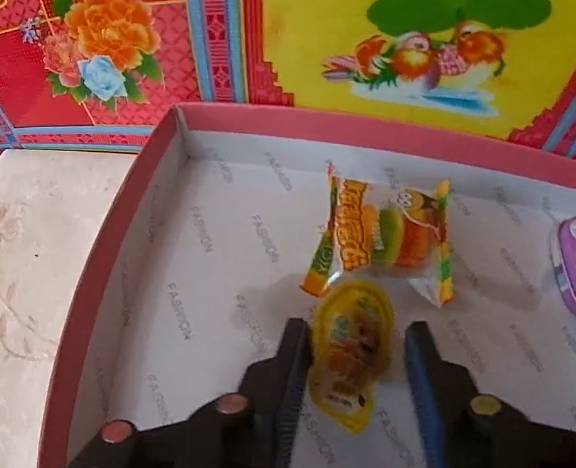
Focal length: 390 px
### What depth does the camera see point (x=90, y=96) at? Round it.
0.15 m

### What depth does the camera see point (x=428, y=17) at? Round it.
0.10 m

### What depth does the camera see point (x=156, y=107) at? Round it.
0.16 m

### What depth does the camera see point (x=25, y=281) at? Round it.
0.14 m

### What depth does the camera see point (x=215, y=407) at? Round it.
0.08 m

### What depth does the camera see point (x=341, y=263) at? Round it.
0.12 m

